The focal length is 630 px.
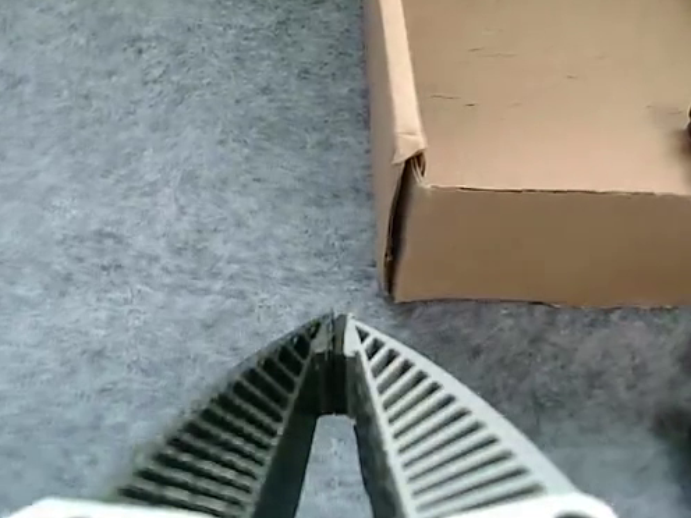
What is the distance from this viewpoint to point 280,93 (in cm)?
22.4

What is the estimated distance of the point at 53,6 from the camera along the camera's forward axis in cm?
24.6

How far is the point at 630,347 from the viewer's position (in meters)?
0.175

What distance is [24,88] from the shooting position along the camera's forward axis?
0.224 m

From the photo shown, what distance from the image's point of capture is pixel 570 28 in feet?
0.798

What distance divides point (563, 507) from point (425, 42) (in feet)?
0.647

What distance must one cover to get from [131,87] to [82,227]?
6.0 cm

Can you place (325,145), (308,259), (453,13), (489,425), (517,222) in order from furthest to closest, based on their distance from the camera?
(453,13) → (325,145) → (308,259) → (517,222) → (489,425)

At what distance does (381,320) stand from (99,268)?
0.084m

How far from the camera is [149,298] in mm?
182

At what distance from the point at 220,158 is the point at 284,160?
21mm

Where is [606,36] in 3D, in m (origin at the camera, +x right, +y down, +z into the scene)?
(0.102, -0.087, 0.241)

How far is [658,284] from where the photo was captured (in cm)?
17.1

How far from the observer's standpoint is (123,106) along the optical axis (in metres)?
0.220

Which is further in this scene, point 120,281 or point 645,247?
point 120,281

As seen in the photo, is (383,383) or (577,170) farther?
(577,170)

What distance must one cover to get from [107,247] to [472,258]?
0.108 metres

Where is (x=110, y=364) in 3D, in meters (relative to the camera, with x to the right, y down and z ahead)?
(-0.063, 0.028, 0.172)

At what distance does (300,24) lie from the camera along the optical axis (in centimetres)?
24.4

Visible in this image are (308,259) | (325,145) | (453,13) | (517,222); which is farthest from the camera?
(453,13)

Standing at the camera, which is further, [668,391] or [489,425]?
[668,391]

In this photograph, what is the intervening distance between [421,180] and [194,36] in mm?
147

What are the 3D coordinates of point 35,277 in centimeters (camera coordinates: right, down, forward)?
(-8.9, 0.5, 18.5)
